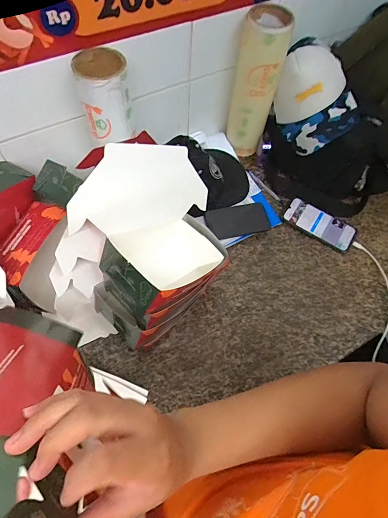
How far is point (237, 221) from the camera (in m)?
0.74
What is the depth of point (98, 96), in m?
0.52
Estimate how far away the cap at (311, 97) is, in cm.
73.7
